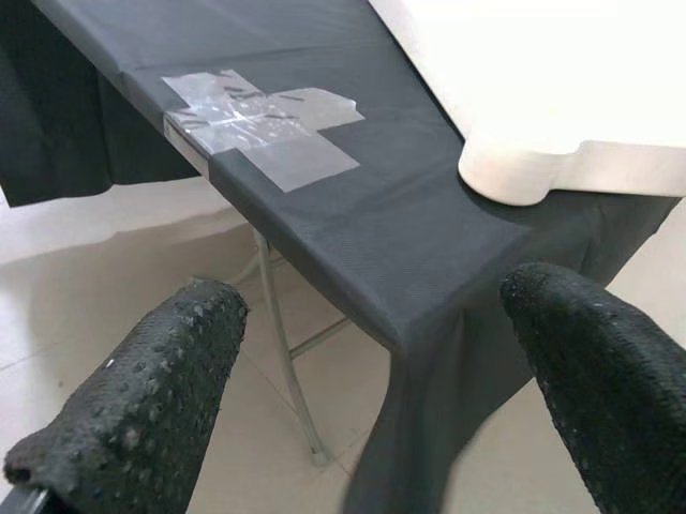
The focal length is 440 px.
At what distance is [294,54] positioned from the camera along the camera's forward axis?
1.151 ft

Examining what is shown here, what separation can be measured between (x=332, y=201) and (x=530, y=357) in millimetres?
149

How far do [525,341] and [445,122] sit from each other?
0.816 feet

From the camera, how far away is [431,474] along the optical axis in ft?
0.674

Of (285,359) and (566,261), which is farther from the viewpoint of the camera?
(285,359)

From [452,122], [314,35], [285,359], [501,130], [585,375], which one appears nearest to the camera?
[585,375]

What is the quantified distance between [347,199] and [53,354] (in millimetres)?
844

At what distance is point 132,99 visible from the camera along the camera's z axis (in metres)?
0.292

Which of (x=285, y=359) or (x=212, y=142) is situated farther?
(x=285, y=359)

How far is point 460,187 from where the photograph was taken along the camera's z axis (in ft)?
0.833

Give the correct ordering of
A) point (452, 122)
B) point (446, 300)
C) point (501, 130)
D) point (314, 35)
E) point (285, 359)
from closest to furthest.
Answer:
1. point (446, 300)
2. point (501, 130)
3. point (452, 122)
4. point (314, 35)
5. point (285, 359)

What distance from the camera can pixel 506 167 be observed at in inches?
9.14

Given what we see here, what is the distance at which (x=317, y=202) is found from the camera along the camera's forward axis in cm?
22.3

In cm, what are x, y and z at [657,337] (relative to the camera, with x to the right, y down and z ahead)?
(4.9, 1.2, 6.8)

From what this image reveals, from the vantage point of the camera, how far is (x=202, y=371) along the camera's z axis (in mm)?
76

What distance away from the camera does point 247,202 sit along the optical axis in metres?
0.227

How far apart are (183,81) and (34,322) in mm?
802

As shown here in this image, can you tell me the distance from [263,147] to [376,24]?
0.861ft

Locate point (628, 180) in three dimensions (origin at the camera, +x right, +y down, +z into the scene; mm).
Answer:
(167, -47, 256)

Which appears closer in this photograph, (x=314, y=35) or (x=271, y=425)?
(x=314, y=35)

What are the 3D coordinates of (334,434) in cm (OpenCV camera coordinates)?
(-2.2, 33.3, 82.2)

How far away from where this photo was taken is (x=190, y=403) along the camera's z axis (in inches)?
2.78
